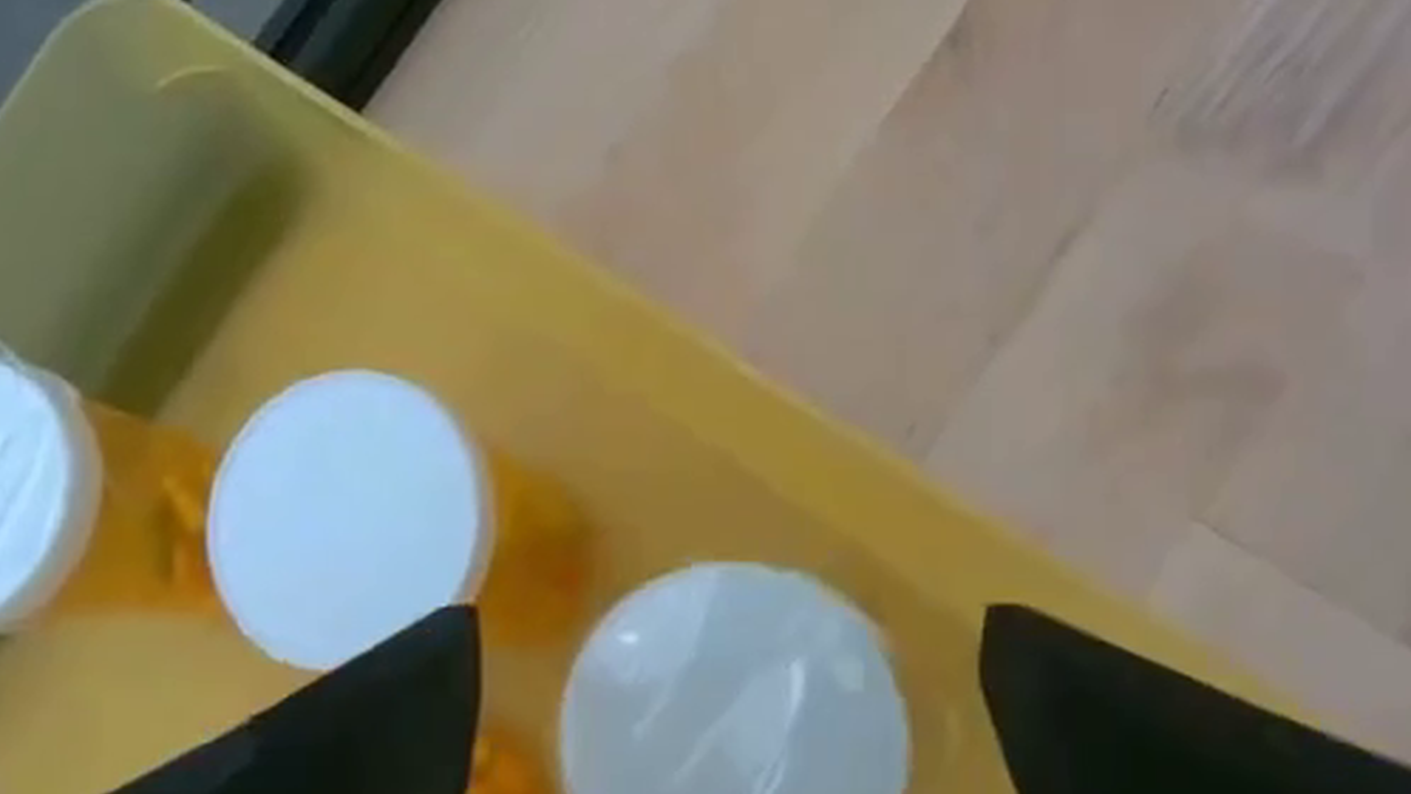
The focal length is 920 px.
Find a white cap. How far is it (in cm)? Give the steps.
Location: (352, 509)
Edge pixels: (213, 576), (474, 445)
Size in the image = √((474 - 213)² + (576 - 445)²) = 292 px
Real size ≈ 4.4 cm
Depth = focal length × real size / size in the image = 920 × 4.4 / 292 = 13.9 cm
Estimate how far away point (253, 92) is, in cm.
18.0
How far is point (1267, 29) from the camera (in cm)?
18.0
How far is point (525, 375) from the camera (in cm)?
20.3
